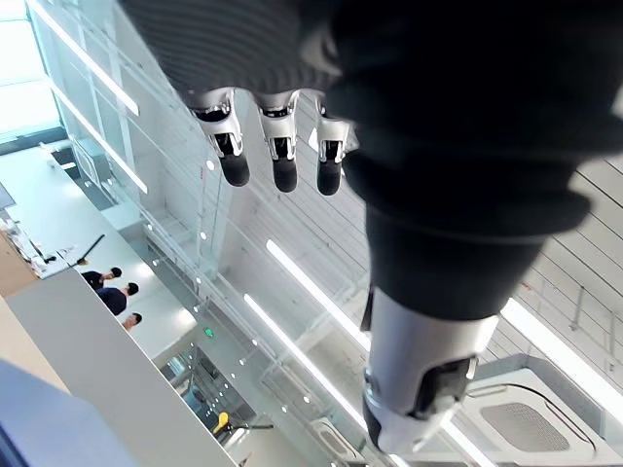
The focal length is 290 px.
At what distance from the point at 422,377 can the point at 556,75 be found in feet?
0.175

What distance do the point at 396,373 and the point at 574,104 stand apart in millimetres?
53

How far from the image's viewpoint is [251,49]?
0.063 m

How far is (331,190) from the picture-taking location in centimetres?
19.4

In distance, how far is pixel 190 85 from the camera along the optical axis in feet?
0.256

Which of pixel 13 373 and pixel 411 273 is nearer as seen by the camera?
pixel 411 273

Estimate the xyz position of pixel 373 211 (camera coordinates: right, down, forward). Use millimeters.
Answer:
(9, -5, 53)

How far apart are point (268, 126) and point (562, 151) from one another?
11.9cm

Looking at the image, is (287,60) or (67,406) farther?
(67,406)

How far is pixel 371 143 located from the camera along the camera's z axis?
55mm

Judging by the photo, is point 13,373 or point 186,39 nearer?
point 186,39

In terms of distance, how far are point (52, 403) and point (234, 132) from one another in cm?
16.1

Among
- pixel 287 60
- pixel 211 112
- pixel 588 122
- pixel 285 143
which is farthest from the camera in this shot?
pixel 285 143

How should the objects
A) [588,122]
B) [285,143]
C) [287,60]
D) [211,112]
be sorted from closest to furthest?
[588,122] < [287,60] < [211,112] < [285,143]

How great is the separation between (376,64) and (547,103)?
27mm

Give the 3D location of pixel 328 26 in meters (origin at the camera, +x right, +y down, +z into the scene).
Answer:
(0.001, -0.040, 0.055)

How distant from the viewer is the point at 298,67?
0.221 ft

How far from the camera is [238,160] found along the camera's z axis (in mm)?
170

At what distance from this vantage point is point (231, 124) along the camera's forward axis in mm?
140

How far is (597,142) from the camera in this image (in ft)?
0.138

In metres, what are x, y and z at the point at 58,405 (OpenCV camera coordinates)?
(-0.138, 0.086, 0.155)

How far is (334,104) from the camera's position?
0.064 meters

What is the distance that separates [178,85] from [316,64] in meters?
0.040
